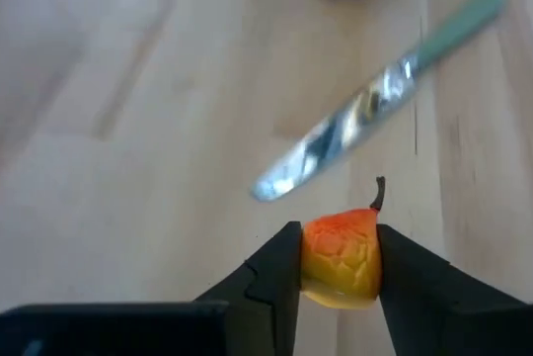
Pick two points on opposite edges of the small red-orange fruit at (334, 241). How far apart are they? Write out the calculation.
Physical span ≈ 2.2 cm
Edge pixels: (302, 241), (379, 243)
Span in pixels = sqrt((379 - 302)^2 + (243 - 241)^2) = 77 px
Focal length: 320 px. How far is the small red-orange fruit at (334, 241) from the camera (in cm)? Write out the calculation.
Depth = focal length * physical span / span in pixels = 320 * 2.2 / 77 = 9.1 cm
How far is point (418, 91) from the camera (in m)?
0.188
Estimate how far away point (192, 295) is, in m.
0.135
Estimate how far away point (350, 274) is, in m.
0.086
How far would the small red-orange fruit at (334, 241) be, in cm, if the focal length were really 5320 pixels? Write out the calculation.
Depth = focal length * physical span / span in pixels = 5320 * 2.2 / 77 = 152.0 cm
